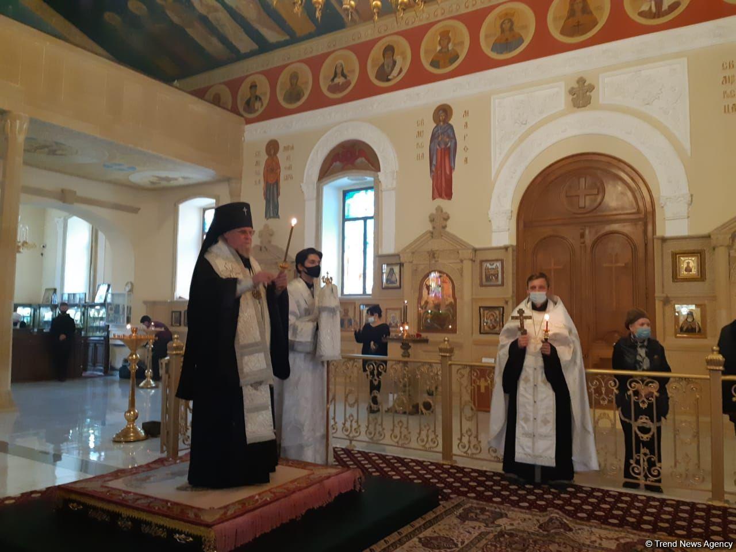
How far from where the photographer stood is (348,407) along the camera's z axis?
371 inches

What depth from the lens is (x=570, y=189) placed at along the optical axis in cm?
941

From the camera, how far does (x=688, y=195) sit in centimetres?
843

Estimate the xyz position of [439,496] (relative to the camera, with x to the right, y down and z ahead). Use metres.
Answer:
(0.55, 1.70, 4.54)

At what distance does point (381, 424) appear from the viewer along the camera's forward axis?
21.2ft

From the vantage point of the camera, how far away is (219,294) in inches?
142

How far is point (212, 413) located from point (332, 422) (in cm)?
436

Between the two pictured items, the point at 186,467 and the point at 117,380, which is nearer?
the point at 186,467

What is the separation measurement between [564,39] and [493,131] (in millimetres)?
1777

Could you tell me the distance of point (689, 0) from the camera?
28.2 ft

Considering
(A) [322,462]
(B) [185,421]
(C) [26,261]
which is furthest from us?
(C) [26,261]

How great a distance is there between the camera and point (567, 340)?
5.12 meters

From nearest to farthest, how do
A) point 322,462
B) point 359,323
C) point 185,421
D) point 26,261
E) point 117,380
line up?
point 322,462
point 185,421
point 359,323
point 117,380
point 26,261

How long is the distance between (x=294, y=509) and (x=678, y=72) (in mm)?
8332

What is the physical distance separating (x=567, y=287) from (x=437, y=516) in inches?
238

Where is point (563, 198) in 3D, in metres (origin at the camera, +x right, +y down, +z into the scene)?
(3.13, -1.24, 9.47)

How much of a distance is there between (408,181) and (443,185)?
0.74 m

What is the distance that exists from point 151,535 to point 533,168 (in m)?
8.12

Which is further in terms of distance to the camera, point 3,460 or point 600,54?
point 600,54

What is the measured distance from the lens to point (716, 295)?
26.6ft

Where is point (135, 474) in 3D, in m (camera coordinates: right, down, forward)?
(-1.62, 1.38, 4.12)

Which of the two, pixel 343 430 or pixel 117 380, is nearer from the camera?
pixel 343 430

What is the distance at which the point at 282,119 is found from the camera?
1251cm
